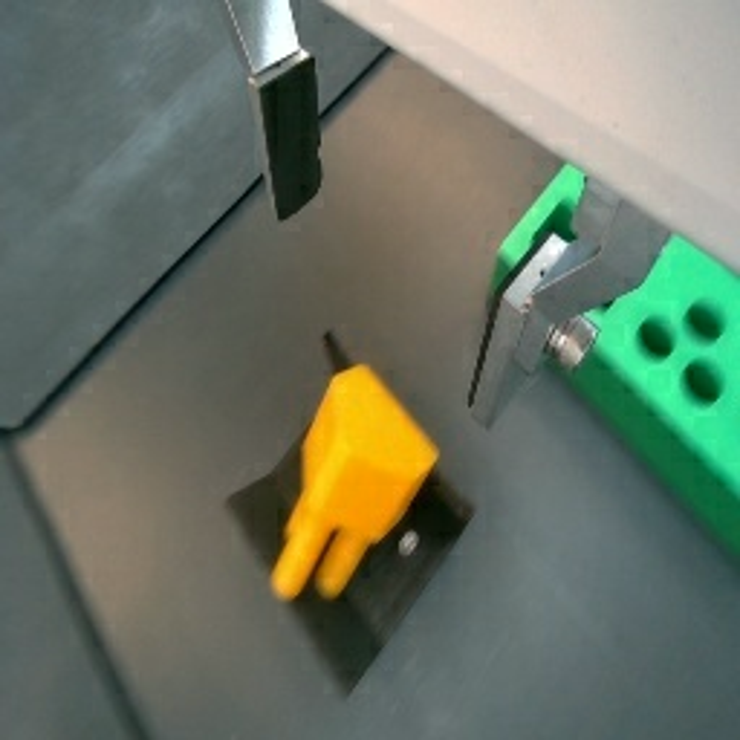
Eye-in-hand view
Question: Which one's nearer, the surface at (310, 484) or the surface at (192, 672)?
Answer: the surface at (310, 484)

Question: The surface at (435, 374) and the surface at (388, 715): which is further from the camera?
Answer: the surface at (435, 374)

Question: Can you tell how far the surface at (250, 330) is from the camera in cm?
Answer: 37.4 centimetres

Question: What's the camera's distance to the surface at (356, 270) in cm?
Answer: 37.9 centimetres

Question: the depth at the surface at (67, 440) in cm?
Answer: 36.4 centimetres

